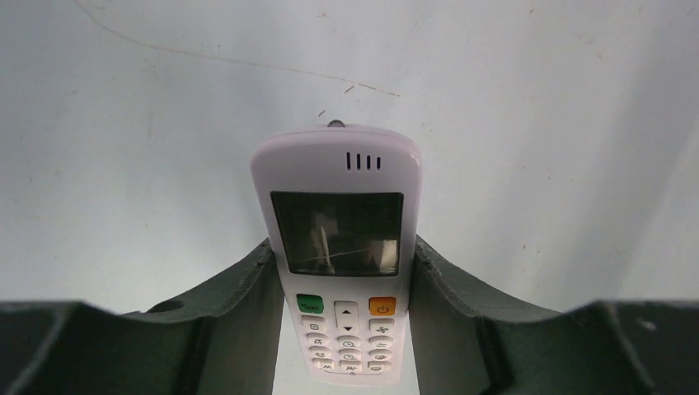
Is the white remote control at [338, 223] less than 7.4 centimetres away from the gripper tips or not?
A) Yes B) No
A
